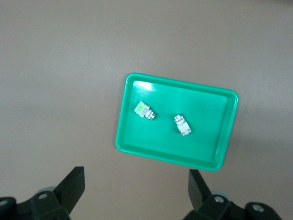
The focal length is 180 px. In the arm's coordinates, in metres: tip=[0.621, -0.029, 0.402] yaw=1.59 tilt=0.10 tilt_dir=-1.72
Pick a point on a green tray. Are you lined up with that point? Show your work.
Green tray: pixel (132, 137)
Where the gripper would land: (157, 122)
Error right in the image ≈ -0.082 m
Error up in the image ≈ -0.051 m
Image right, in the arm's axes = (cos(yaw), sin(yaw)) = (cos(1.59), sin(1.59)) = (-0.019, 1.000)
Image up, in the arm's axes = (-sin(yaw), cos(yaw)) = (-1.000, -0.019)
Move = error right * image right + error up * image up = -0.082 * (-0.019, 1.000) + (-0.051) * (-1.000, -0.019) = (0.053, -0.081) m
Target = tip + move = (0.621, -0.029) + (0.053, -0.081) = (0.674, -0.110) m
Length of the move = sqrt(0.053^2 + (-0.081)^2) = 0.097 m
Lined up (within 0.02 m)? 0.097 >= 0.02, so no
